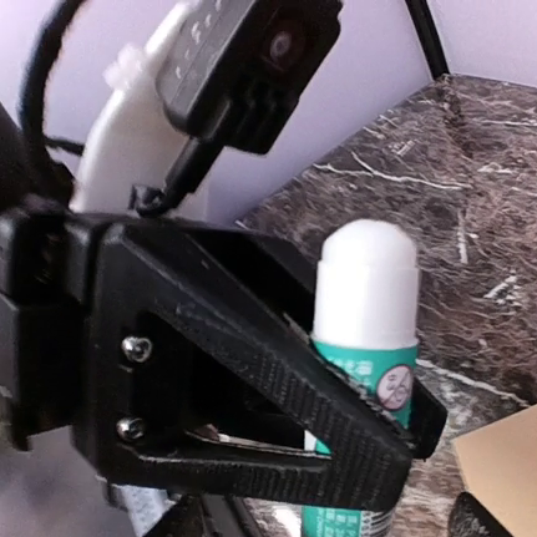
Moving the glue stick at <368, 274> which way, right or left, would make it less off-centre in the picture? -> left
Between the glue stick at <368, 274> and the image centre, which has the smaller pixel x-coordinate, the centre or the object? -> the centre
